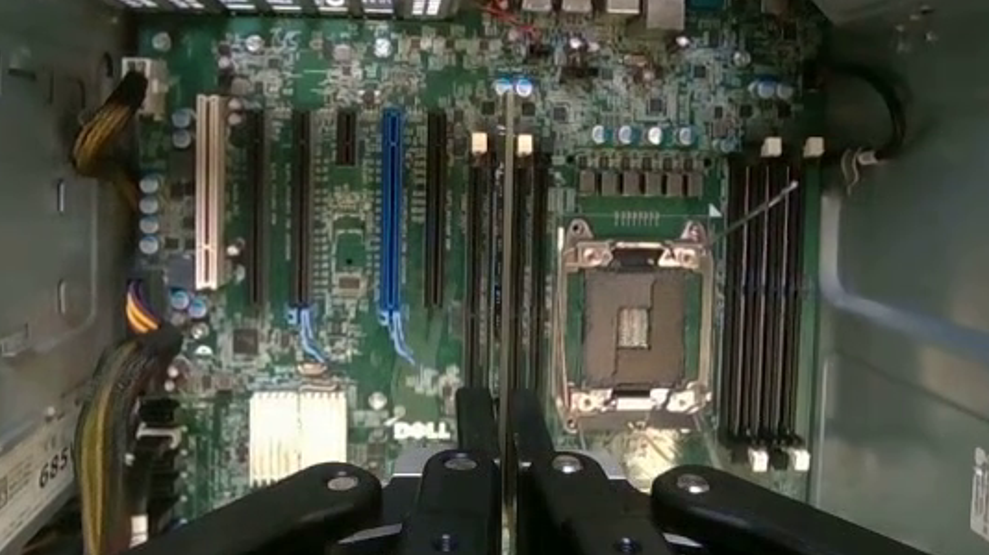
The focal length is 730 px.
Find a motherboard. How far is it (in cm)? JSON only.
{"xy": [560, 204], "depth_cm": 34.3}
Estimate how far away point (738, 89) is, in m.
0.346
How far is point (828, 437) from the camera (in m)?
0.342
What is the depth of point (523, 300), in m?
0.343
